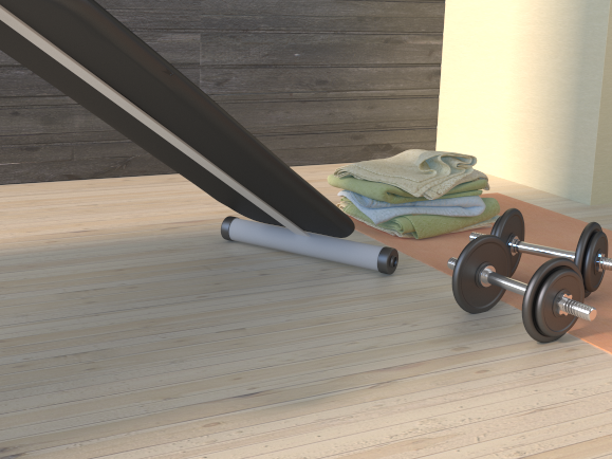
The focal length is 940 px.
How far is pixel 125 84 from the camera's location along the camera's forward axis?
1623 mm

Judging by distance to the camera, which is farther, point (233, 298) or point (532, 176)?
point (532, 176)

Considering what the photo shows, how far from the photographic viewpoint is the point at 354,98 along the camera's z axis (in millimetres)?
3601

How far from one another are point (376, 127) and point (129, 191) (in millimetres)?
1100

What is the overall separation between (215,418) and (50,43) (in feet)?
2.18

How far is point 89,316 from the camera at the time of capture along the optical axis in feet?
6.35

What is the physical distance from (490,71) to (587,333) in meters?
1.74

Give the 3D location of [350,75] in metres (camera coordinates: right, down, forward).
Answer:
(0.17, -0.59, 3.56)

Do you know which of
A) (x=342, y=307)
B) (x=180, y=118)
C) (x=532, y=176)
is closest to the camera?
(x=180, y=118)

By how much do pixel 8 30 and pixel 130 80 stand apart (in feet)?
0.70

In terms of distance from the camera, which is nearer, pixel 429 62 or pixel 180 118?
pixel 180 118

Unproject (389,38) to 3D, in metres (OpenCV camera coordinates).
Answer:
(0.32, -0.74, 3.60)

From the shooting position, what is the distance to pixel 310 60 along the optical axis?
3464 millimetres

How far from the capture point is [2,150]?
3.03 metres

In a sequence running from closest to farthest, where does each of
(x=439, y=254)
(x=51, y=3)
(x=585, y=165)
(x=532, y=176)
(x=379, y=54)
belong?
(x=51, y=3)
(x=439, y=254)
(x=585, y=165)
(x=532, y=176)
(x=379, y=54)

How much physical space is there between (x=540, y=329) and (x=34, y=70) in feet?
3.56

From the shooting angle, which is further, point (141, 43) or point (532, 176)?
point (532, 176)

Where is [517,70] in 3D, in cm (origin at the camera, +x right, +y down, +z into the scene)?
(76, -57, 334)

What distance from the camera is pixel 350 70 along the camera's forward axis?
356cm

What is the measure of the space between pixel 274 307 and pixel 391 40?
1.86 metres

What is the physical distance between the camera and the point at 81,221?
2656mm

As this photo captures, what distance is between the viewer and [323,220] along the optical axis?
7.07 ft

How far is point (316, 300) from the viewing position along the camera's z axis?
208 cm
